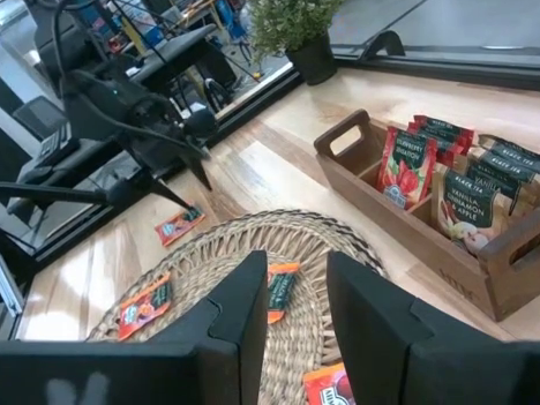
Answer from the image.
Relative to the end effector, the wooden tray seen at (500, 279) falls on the right.
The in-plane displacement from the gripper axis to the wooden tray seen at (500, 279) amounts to 5.2 in right and 2.6 in down.
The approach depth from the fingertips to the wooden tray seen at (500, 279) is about 3.8 in.
